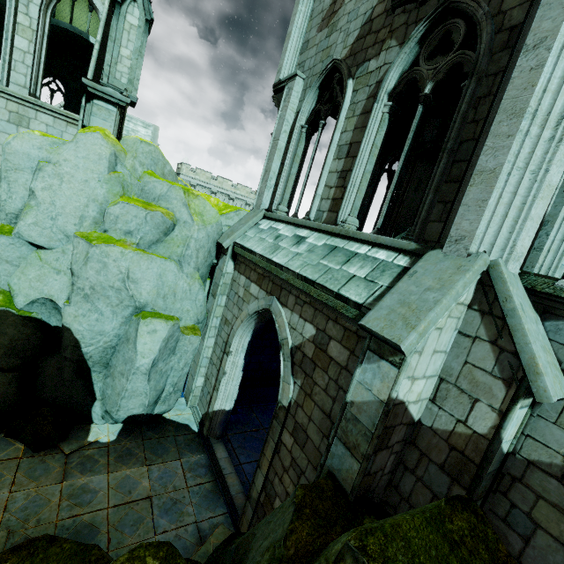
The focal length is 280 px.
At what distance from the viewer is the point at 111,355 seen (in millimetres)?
8055

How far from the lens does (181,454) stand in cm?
846

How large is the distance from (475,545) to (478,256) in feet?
10.8

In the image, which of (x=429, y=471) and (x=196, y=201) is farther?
(x=196, y=201)

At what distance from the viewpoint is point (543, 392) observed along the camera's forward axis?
3.31 metres

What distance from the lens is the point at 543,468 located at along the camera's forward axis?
3756 millimetres

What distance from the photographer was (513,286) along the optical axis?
12.4 ft

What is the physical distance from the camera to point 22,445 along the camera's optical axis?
7281mm

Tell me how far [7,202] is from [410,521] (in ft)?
36.7

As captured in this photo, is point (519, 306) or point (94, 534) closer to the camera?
point (519, 306)

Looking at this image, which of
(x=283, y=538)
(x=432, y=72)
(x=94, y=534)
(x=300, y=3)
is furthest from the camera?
(x=300, y=3)

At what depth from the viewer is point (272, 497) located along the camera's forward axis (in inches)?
240

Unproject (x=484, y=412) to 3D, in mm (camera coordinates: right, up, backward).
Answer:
(2722, -1761, -3795)

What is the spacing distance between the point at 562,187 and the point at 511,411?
4401 mm

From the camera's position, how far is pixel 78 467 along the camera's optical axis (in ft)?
23.6

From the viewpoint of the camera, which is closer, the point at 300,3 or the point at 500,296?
the point at 500,296

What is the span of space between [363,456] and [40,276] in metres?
9.14

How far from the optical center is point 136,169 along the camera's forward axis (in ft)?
28.5

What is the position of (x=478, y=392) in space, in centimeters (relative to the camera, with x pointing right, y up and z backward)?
(271, -152, -388)

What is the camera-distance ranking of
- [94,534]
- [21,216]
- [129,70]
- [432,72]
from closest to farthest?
[432,72], [94,534], [21,216], [129,70]

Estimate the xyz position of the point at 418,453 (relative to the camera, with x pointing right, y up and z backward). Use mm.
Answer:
(2131, -2683, -4414)

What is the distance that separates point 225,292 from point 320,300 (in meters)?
4.84

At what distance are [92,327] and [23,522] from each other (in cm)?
414
